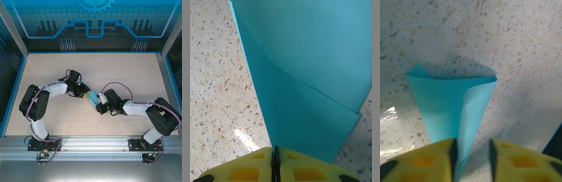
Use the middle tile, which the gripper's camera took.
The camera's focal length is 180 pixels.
The planar move that aligns the end effector with the paper seen at x=319, y=59 is 3 cm right and 4 cm up.
In camera coordinates, the paper seen at x=319, y=59 has a depth of 12 cm.
